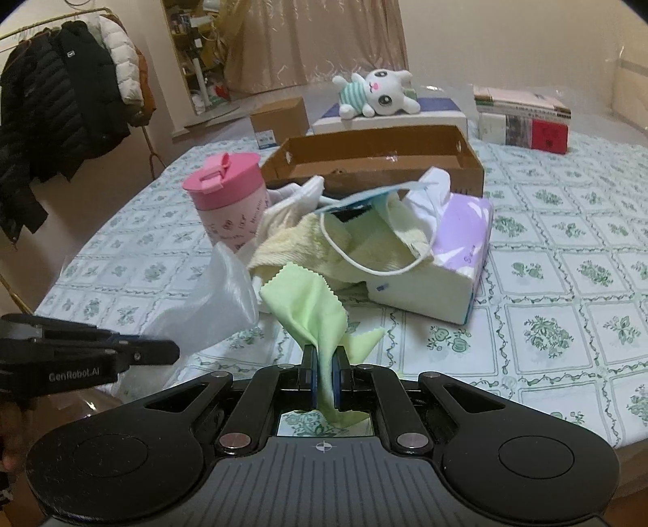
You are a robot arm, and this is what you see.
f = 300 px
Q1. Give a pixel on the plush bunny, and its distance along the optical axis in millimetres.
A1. (380, 95), 574mm

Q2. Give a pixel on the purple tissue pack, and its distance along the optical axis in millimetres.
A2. (453, 251), 225mm

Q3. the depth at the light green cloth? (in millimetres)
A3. 149

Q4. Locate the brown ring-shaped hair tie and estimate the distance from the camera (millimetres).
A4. Not in this picture

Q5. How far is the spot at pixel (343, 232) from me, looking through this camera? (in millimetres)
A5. 271

